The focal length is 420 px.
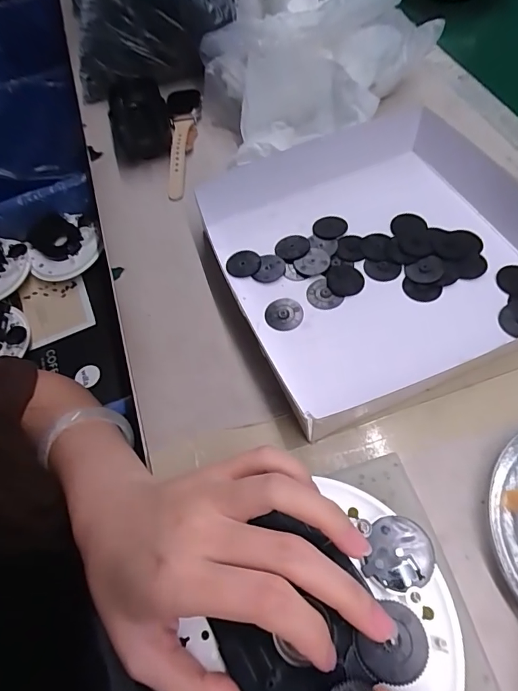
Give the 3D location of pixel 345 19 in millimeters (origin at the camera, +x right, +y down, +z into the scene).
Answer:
(71, -267, 345)

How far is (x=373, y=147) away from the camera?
363mm

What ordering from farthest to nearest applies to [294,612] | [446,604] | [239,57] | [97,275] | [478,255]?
[97,275]
[239,57]
[478,255]
[446,604]
[294,612]

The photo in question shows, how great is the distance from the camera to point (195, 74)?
0.465 m

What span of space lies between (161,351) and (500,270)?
0.250m

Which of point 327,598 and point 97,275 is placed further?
point 97,275

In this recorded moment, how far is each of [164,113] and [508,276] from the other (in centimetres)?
34.8

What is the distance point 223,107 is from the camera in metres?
0.407

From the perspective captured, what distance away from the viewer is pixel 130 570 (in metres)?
0.162

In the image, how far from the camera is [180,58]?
1.502ft

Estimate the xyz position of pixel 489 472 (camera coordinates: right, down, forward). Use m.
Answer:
(0.132, 0.073, 0.240)

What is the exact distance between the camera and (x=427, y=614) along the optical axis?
17.6 centimetres

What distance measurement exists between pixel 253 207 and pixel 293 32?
0.467ft

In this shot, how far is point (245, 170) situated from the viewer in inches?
14.47

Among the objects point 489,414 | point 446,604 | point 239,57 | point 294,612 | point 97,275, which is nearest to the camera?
point 294,612

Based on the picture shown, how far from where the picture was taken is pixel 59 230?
0.679 metres

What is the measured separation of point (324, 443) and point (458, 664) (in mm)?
118

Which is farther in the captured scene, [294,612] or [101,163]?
[101,163]

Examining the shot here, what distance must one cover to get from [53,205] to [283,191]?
49.0 cm

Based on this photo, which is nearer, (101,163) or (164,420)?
(164,420)

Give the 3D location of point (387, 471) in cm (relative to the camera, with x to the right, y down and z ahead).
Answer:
(6.7, 6.6, 22.1)

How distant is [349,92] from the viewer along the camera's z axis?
13.71 inches

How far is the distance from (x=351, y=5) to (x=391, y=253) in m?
0.206
